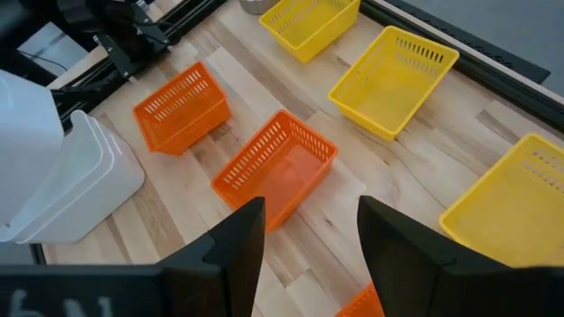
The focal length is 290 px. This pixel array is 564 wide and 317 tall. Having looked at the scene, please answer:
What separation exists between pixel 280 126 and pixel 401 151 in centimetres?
18.3

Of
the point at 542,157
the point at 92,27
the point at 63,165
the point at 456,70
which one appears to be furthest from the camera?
the point at 63,165

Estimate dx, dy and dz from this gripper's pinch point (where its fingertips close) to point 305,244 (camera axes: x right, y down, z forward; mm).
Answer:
(19, 99, 289)

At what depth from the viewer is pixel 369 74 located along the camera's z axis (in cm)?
45.8

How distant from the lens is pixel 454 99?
423 mm

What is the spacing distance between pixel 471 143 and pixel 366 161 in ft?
0.470

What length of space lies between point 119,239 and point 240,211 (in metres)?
0.489

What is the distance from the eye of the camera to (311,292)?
1.222 feet

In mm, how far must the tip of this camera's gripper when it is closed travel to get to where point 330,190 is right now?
317

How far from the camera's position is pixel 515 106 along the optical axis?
1.297 ft

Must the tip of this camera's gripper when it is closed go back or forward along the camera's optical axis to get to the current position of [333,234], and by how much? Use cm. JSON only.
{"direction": "forward", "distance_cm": 28.5}

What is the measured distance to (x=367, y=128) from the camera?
1.383ft

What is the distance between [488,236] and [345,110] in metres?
0.240

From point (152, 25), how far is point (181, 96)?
20.9 cm

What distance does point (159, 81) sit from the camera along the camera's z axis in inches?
24.08

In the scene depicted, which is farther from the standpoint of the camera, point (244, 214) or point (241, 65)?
point (241, 65)

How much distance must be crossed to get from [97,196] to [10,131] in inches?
6.31

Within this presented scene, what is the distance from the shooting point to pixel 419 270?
6.4cm

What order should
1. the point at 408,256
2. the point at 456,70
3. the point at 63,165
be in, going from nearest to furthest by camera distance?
the point at 408,256 < the point at 456,70 < the point at 63,165

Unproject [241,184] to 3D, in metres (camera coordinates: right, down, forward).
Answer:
(-0.067, 0.038, 0.450)

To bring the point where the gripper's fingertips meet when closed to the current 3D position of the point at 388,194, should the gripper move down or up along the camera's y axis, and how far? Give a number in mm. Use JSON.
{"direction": "down", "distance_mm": 29}

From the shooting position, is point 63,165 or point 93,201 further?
point 63,165

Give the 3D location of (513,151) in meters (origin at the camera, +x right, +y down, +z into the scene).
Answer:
(0.263, -0.009, 0.324)

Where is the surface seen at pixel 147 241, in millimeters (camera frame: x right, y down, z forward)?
(-225, 134, 466)

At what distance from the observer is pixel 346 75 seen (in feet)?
1.378

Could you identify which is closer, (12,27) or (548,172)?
(548,172)

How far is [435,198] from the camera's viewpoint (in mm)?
377
